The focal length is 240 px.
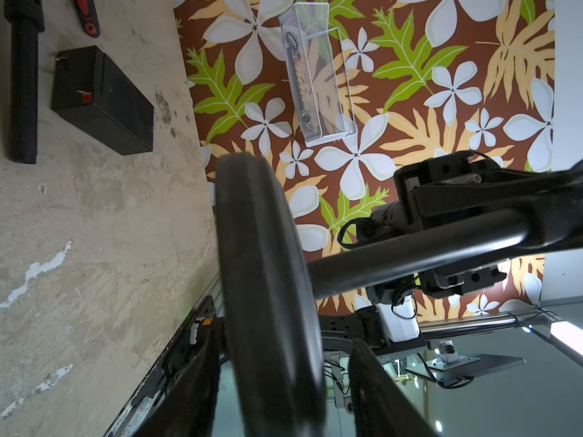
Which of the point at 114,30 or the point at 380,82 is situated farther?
the point at 380,82

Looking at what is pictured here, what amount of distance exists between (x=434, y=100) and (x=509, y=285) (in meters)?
0.573

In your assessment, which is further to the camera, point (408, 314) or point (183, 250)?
point (183, 250)

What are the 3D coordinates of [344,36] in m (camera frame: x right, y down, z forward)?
(0.139, -0.450, 0.640)

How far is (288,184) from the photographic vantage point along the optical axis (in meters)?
0.715

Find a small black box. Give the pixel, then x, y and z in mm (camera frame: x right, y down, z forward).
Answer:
[100, 102], at (-200, -114, 252)

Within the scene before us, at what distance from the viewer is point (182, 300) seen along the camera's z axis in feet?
1.505

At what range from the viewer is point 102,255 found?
0.291m

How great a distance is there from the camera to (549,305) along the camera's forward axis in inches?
32.46

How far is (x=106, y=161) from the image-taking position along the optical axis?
12.29 inches

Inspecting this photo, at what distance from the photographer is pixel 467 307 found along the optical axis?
771mm

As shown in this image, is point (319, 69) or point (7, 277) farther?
point (319, 69)

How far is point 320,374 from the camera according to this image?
7.0cm

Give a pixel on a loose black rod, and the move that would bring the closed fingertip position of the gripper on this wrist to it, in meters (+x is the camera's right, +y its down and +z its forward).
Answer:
(22, 95), offset (-0.228, -0.147, 0.108)

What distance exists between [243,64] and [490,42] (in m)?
0.644

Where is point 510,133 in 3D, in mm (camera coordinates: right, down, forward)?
(589, -214, 661)

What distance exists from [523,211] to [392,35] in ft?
2.282

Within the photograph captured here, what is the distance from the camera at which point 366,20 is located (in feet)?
2.073

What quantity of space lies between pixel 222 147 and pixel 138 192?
14.78 inches
